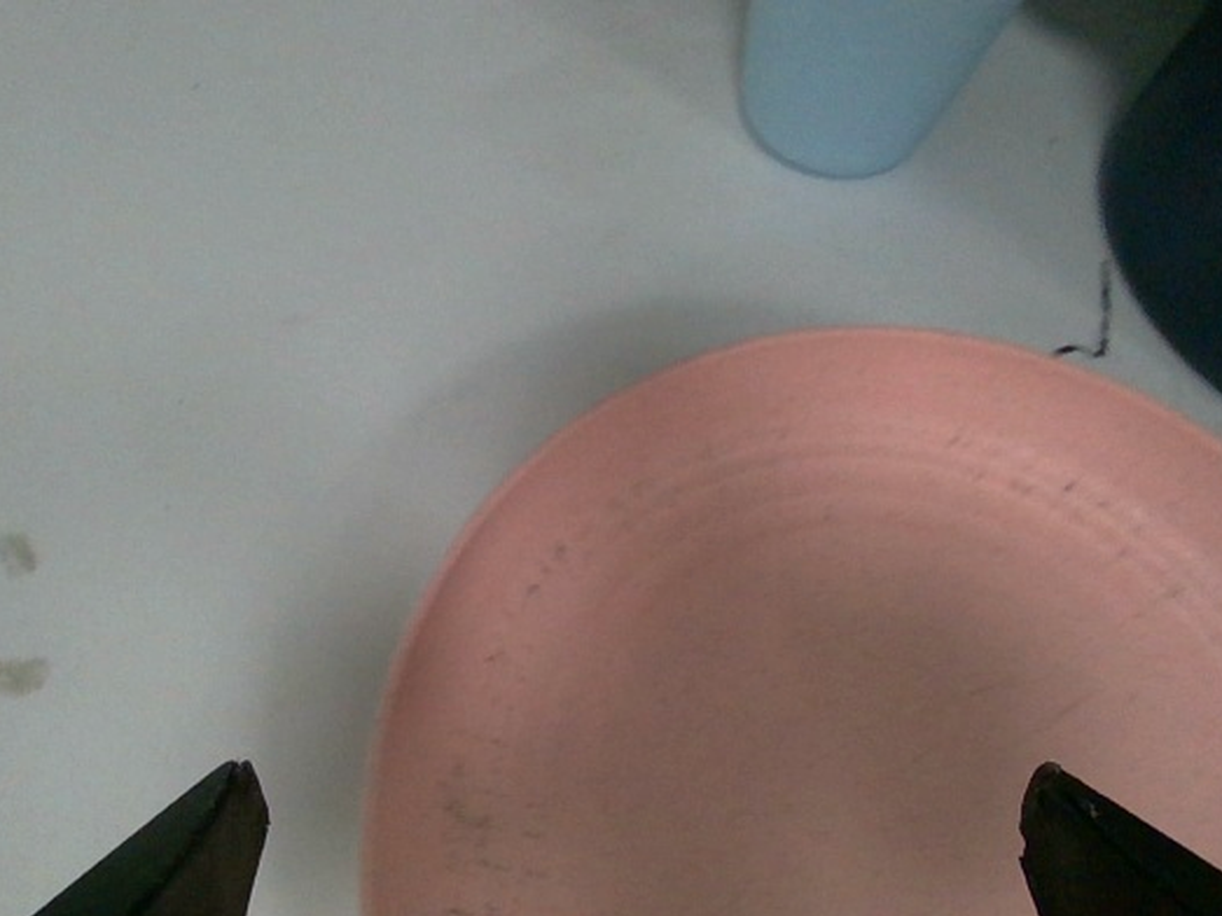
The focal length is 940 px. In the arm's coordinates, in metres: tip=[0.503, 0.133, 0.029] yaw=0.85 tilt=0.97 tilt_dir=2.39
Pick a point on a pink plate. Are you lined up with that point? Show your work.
Pink plate: at (739, 671)
Going straight down, the gripper lands at: (554, 885)
Offset right in the picture ~ 0.041 m
Offset up in the picture ~ 0.046 m
Picture right, in the arm's axes = (cos(yaw), sin(yaw)) = (cos(0.85), sin(0.85)) = (0.660, 0.751)
Picture up, in the arm's axes = (-sin(yaw), cos(yaw)) = (-0.751, 0.660)
Move = offset right * picture right + offset up * picture up = 0.041 * (0.660, 0.751) + 0.046 * (-0.751, 0.660) = (-0.007, 0.061) m
Goal = tip + move = (0.503, 0.133) + (-0.007, 0.061) = (0.496, 0.194) m
Distance to move = sqrt((-0.007)**2 + 0.061**2) = 0.061 m
Lined up (within 0.02 m)? 0.061 >= 0.02, so no
